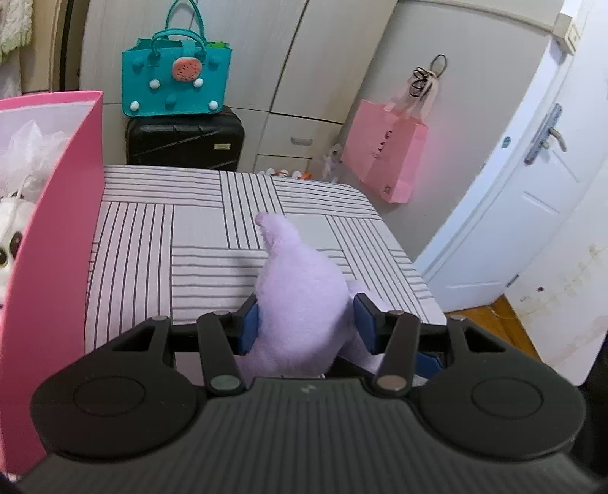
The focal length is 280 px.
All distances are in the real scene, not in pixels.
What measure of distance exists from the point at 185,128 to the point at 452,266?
0.985m

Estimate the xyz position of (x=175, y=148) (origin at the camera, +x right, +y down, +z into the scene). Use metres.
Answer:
(-0.365, -0.241, 0.704)

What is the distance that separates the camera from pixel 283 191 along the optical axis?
37.1 cm

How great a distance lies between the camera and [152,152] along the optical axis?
67.8cm

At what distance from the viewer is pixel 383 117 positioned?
0.855 meters

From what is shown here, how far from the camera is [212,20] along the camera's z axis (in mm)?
657

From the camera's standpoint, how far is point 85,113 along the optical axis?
190 mm

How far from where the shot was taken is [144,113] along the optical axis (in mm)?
639

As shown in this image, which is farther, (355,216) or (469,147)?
(469,147)

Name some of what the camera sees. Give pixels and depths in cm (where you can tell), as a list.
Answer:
- striped bed (190, 228): 26.5 cm
- purple star plush (300, 304): 13.3 cm
- pink box (57, 228)

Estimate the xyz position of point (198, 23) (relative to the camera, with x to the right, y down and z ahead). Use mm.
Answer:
(-332, -646, 641)

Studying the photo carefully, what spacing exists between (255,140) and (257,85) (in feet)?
0.751

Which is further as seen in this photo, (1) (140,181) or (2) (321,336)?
(1) (140,181)

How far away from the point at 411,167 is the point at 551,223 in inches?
34.39

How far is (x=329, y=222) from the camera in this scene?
353 millimetres

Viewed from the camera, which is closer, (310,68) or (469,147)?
(469,147)

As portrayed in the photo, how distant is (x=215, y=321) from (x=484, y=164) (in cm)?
74.8

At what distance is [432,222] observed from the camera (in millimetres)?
786
